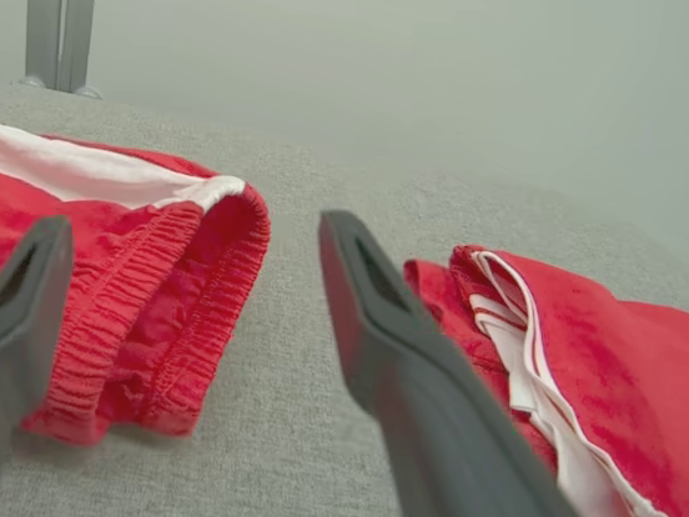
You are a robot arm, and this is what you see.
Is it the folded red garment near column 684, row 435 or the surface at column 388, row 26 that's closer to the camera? the folded red garment near column 684, row 435
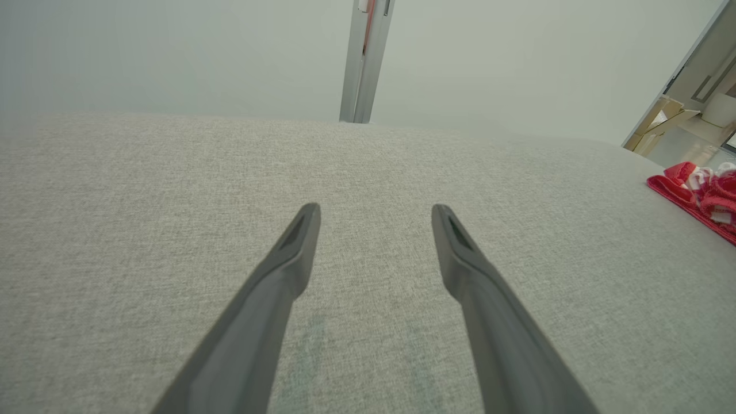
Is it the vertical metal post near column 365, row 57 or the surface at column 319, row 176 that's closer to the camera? the surface at column 319, row 176
